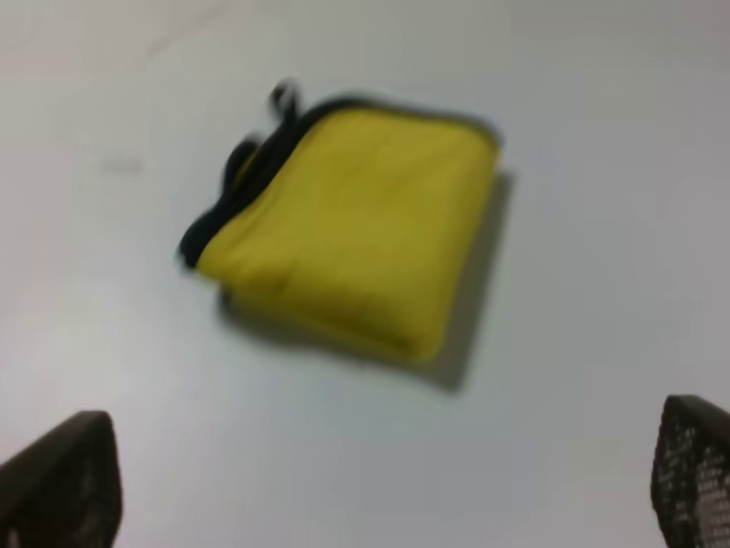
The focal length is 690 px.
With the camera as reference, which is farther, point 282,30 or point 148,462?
point 282,30

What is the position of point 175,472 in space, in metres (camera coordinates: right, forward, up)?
(-0.101, 0.369, -0.104)

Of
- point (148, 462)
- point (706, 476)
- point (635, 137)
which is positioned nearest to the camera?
point (706, 476)

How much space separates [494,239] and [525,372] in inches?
3.58

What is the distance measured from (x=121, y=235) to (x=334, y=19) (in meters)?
0.237

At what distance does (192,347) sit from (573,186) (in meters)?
0.263

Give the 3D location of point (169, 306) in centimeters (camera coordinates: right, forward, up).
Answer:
(-11.9, 41.8, -1.9)

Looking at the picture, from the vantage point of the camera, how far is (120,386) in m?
0.394

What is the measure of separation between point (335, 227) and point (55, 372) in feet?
0.590

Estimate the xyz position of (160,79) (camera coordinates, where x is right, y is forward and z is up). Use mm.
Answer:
(-152, 512, 143)

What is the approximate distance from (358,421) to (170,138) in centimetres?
24.2

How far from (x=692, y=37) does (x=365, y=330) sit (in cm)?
35.4

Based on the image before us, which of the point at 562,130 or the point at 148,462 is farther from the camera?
the point at 562,130

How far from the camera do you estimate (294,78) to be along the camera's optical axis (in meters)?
0.511

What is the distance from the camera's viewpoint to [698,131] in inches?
18.93

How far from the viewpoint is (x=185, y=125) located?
1.607ft

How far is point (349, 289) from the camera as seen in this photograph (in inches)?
14.45

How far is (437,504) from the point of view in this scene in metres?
0.358

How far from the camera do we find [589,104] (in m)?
0.495

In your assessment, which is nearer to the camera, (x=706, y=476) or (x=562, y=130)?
(x=706, y=476)

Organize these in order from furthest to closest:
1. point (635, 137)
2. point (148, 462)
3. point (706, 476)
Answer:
point (635, 137), point (148, 462), point (706, 476)

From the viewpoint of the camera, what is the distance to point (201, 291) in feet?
1.387

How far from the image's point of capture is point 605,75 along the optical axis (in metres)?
0.508
